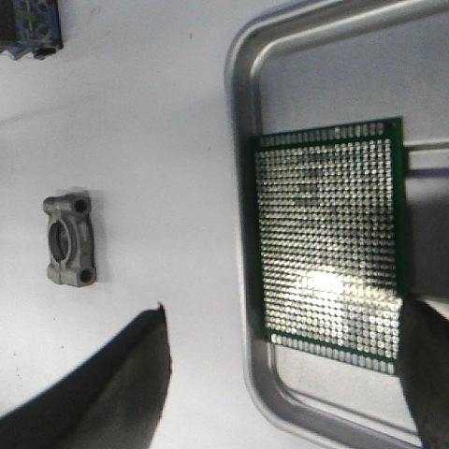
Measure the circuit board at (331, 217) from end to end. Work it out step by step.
Physical size ≈ 7.8 cm
Opposite edges: (328, 127), (338, 359)
Size in pixels = √((338 − 328)² + (359 − 127)²) = 232 px
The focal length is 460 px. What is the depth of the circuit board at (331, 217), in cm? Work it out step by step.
Distance = focal length × physical size / size in pixels = 460 × 7.8 / 232 = 15.5 cm
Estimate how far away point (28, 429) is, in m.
0.067
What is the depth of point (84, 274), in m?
0.263
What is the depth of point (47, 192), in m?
0.299
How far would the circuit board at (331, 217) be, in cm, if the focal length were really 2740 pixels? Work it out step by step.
Distance = focal length × physical size / size in pixels = 2740 × 7.8 / 232 = 92.1 cm
